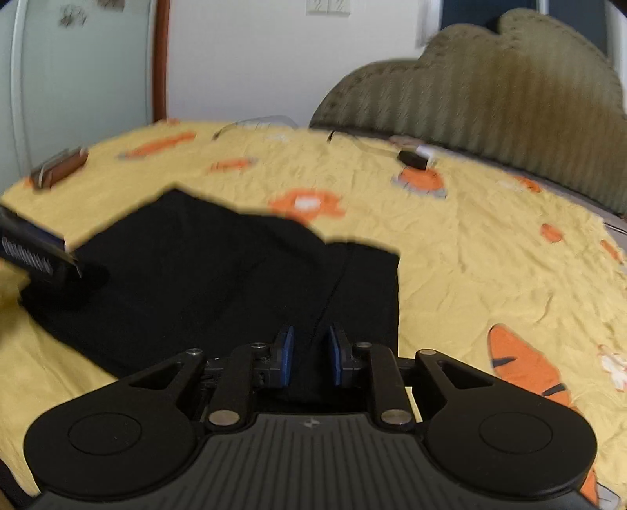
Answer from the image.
The nearer to the camera, of point (x=286, y=205) and point (x=145, y=279), is point (x=145, y=279).
Weighing point (x=336, y=163) against point (x=416, y=214) for camera distance, the nearer is point (x=416, y=214).
Measured point to point, point (x=419, y=169) and point (x=165, y=74) are 1278 millimetres apart.
The z-distance from the camera to point (x=419, y=169) is 571 millimetres.
For point (x=252, y=155) versus point (x=165, y=74), closer to the camera is point (x=252, y=155).
The Euclidean distance from point (x=252, y=155) to point (x=145, y=279) measures 432 millimetres.
